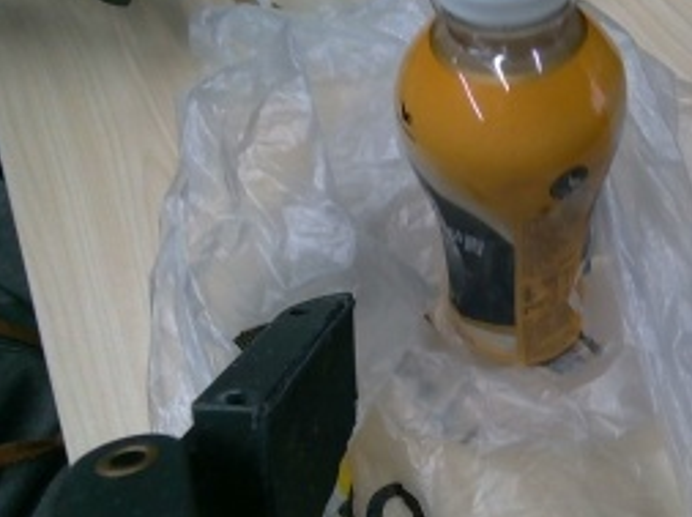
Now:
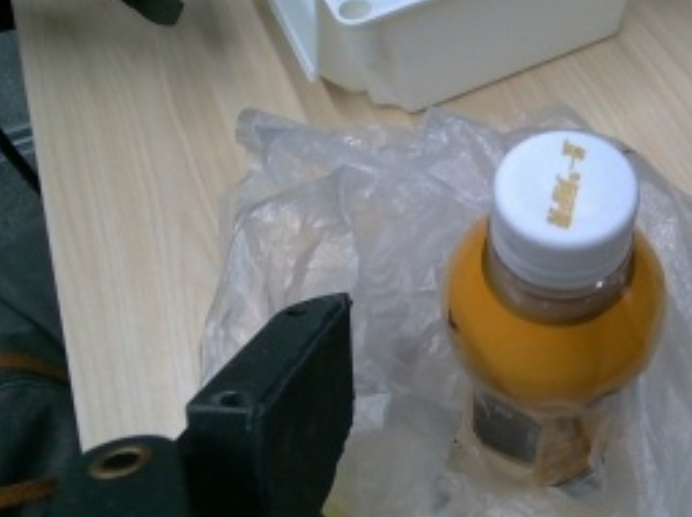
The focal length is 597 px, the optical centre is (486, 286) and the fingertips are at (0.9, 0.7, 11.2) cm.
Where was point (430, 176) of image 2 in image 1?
[379, 32]
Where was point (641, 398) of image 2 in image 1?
[614, 223]
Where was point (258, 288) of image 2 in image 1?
[215, 154]
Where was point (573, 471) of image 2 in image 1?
[559, 346]
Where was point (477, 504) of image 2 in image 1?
[461, 377]
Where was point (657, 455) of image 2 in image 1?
[640, 287]
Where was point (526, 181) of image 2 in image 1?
out of view
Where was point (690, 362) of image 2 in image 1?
[661, 181]
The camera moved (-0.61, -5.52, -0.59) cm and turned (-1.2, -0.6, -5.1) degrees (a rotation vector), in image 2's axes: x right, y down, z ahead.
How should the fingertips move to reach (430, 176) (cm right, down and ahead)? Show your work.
Match in image 1: (379, 32)
Lens distortion: small
With the camera's turn undone = (379, 32) rotated by (1.2, 0.6, 5.1) degrees = (408, 9)
Parallax in y = 9 − 176 = -167 px
Pixels from centre = 9 − 286 = -277 px
Depth = (focal length × move down − pixels from centre × move ahead) ÷ parallax = (597 × (-5.52) − (-277) × (-0.59)) ÷ (-167) = (-3295.44 − 163.43) ÷ (-167) = -3458.87 ÷ (-167) = 20.7 cm
Right of the camera = (x − centre x) × depth ÷ focal length = (430 − 486) × 20.7 ÷ 597 = -1.9 cm
Down from the camera = (y − centre y) × depth ÷ focal length = (176 − 286) × 20.7 ÷ 597 = -3.8 cm
From the fingertips = (right, down, depth) − fingertips = (-1.9, -3.8, 20.7) − (0.9, 0.7, 11.2) = (-2.8, -4.5, 9.5) cm
Would the fingertips close on that exact spot? no
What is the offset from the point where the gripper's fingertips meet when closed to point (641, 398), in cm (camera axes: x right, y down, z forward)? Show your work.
Match in image 1: (614, 223)
Lens distortion: small
With the camera's turn undone = (614, 223) rotated by (1.2, 0.6, 5.1) degrees = (627, 222)
Parallax in y = 222 − 398 = -176 px
Pixels from centre = 222 − 286 = -64 px
Depth = (focal length × move down − pixels from centre × move ahead) ÷ parallax = (597 × (-5.52) − (-64) × (-0.59)) ÷ (-176) = (-3295.44 − 37.76) ÷ (-176) = -3333.2 ÷ (-176) = 18.9 cm
Right of the camera = (x − centre x) × depth ÷ focal length = (641 − 486) × 18.9 ÷ 597 = 4.9 cm
Down from the camera = (y − centre y) × depth ÷ focal length = (398 − 286) × 18.9 ÷ 597 = 3.5 cm
From the fingertips = (right, down, depth) − fingertips = (4.9, 3.5, 18.9) − (0.9, 0.7, 11.2) = (4.0, 2.8, 7.7) cm
Would the fingertips close on that exact spot? no
